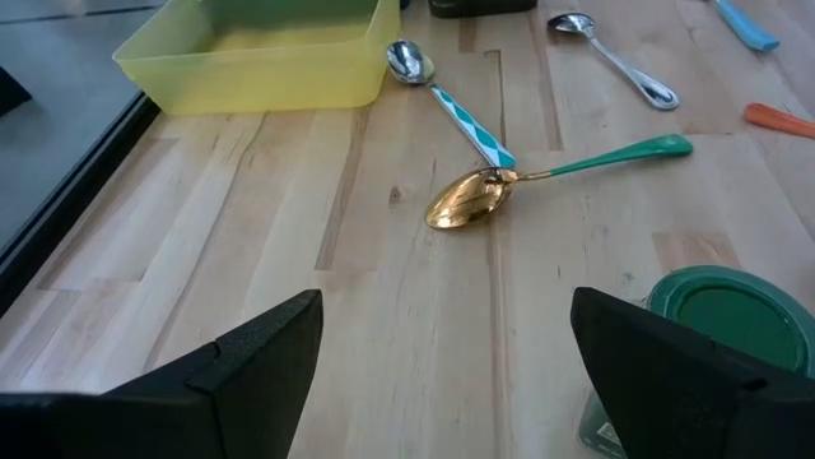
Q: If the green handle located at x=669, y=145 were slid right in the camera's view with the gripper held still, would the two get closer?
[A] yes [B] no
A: B
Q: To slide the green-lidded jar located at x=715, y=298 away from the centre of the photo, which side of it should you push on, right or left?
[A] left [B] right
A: A
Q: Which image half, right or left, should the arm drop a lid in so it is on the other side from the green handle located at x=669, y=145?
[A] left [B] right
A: A
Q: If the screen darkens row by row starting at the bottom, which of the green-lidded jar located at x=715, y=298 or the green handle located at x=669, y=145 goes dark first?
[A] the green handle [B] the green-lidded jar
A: B
